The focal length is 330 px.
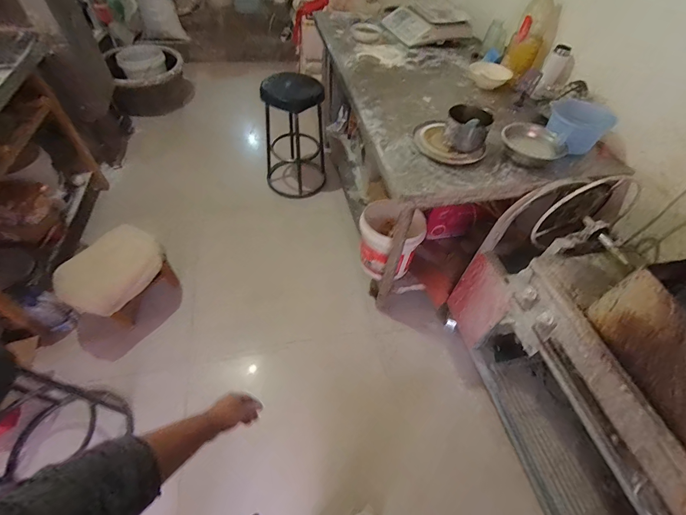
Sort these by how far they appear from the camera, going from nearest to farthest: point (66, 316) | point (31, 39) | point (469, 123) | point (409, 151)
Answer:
point (469, 123) → point (409, 151) → point (66, 316) → point (31, 39)

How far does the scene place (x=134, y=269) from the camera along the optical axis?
1.306 metres

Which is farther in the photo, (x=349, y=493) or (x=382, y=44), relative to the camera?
(x=382, y=44)

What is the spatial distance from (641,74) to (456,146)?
0.697 m

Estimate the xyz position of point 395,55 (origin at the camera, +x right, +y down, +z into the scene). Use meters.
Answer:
(0.249, -0.946, 1.530)

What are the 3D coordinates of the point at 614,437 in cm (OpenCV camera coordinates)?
(65.4, 43.2, 78.7)

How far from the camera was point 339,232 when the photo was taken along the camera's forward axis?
1896mm

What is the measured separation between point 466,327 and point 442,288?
0.201 metres

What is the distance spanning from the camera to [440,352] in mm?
1451

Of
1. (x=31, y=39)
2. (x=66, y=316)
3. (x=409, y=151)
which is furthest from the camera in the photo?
(x=31, y=39)

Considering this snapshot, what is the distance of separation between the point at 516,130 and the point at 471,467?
116.5cm

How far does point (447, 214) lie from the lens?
1533mm

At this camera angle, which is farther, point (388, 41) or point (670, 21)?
point (388, 41)

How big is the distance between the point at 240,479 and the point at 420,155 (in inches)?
49.82

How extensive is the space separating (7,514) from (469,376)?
1.393 m

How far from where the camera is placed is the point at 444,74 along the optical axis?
1.392 meters

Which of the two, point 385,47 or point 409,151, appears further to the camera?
point 385,47

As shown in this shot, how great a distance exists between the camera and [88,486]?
315 mm

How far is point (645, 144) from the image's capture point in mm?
1077

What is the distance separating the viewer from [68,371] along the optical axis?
51.96 inches

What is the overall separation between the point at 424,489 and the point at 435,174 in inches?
41.41

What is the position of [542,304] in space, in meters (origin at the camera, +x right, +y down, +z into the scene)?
(0.583, 0.137, 0.953)

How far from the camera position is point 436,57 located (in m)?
1.525
